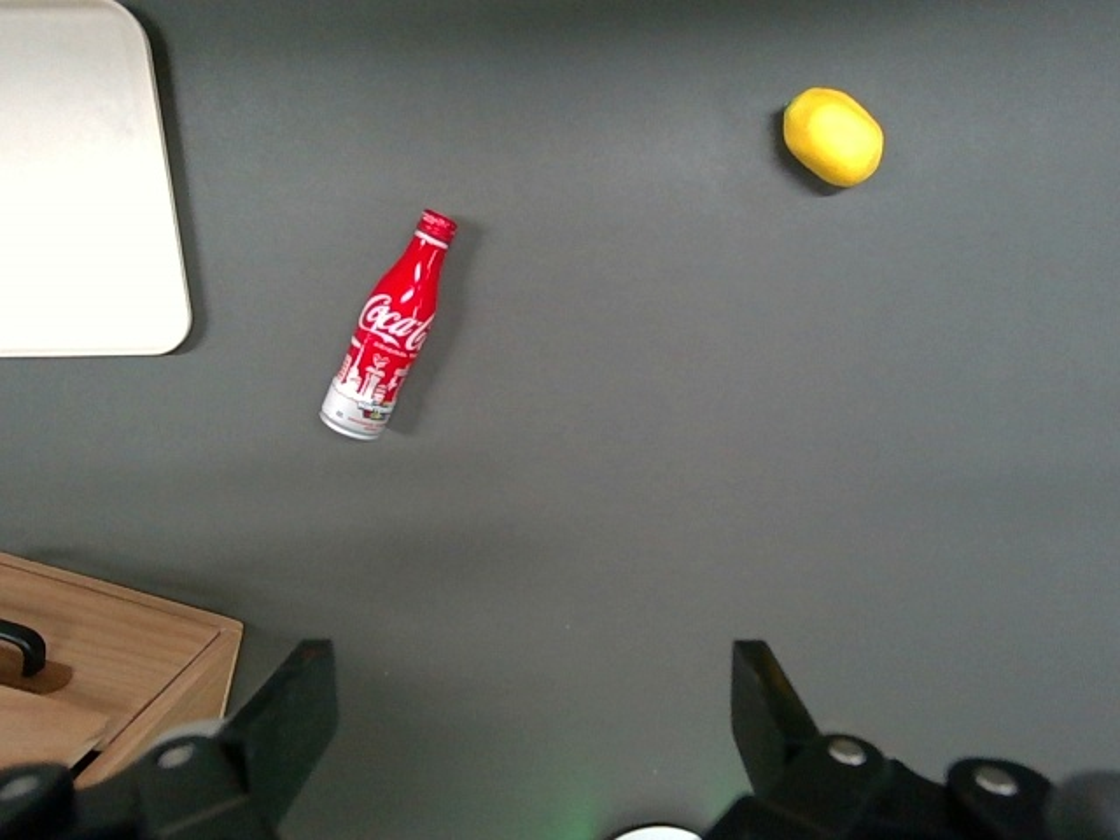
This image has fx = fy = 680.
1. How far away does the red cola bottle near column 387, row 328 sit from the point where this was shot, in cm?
roughly 52.9 centimeters
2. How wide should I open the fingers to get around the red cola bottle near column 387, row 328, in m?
roughly 0.054 meters
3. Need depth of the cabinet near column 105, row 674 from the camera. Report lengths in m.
roughly 0.521 meters
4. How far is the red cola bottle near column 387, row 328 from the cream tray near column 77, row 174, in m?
roughly 0.279 meters
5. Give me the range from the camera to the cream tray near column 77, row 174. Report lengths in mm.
roughly 533 millimeters
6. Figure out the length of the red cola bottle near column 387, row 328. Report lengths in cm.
roughly 19.6 centimeters
